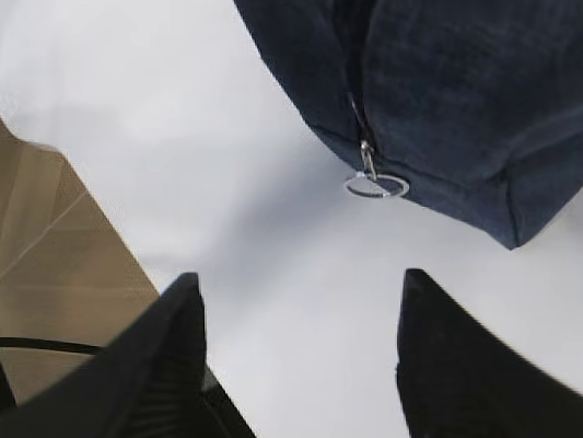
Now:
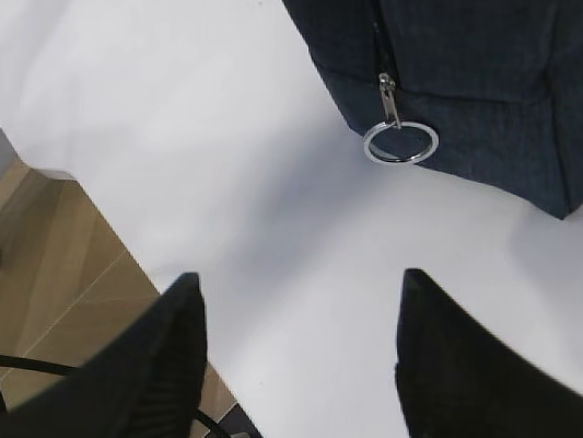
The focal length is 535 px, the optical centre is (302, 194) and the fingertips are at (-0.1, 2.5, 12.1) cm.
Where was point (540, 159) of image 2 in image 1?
[494, 218]
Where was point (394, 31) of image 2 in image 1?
[374, 124]
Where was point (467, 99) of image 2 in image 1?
[435, 177]
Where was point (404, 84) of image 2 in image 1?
[381, 153]
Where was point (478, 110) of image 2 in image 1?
[444, 184]
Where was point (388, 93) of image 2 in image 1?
[367, 154]
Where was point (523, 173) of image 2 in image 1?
[480, 220]
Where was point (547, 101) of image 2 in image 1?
[503, 182]
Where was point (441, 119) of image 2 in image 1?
[412, 178]
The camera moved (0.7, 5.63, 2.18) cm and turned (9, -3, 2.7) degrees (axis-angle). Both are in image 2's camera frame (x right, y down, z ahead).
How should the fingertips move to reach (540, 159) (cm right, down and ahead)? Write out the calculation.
Same point in image 1: (494, 218)
Lens distortion: small
Without the rotation = (494, 218) rotated by (-9, 3, -2.7) degrees = (533, 295)
Parallax in y = 295 - 159 = 136 px
Pixels from centre = 295 - 194 = 101 px
Depth = (focal length * move down - pixels from centre * move ahead) / parallax = (535 * 5.63 - 101 * 2.18) / 136 = (3012.05 - 220.18) / 136 = 2791.87 / 136 = 20.5 cm
Right of the camera = (x - centre x) * depth / focal length = (540 - 302) * 20.5 / 535 = 9.1 cm
Down from the camera = (y - centre y) * depth / focal length = (159 - 194) * 20.5 / 535 = -1.3 cm
Offset = (right, down, depth) - fingertips = (9.1, -1.3, 20.5) - (-0.1, 2.5, 12.1) = (9.2, -3.8, 8.4) cm
If I closed now, would that point be between the fingertips? no
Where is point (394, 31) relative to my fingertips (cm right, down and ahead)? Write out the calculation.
Same point in image 1: (374, 124)
Lens distortion: small
Without the rotation = (374, 124) rotated by (-9, 3, -2.7) degrees = (401, 204)
Parallax in y = 204 - 31 = 173 px
Pixels from centre = 204 - 194 = 10 px
Depth = (focal length * move down - pixels from centre * move ahead) / parallax = (535 * 5.63 - 10 * 2.18) / 173 = (3012.05 - 21.8) / 173 = 2990.25 / 173 = 17.3 cm
Right of the camera = (x - centre x) * depth / focal length = (394 - 302) * 17.3 / 535 = 3.0 cm
Down from the camera = (y - centre y) * depth / focal length = (31 - 194) * 17.3 / 535 = -5.3 cm
Offset = (right, down, depth) - fingertips = (3.0, -5.3, 17.3) - (-0.1, 2.5, 12.1) = (3.1, -7.8, 5.2) cm
If I closed now, would that point be between the fingertips? no
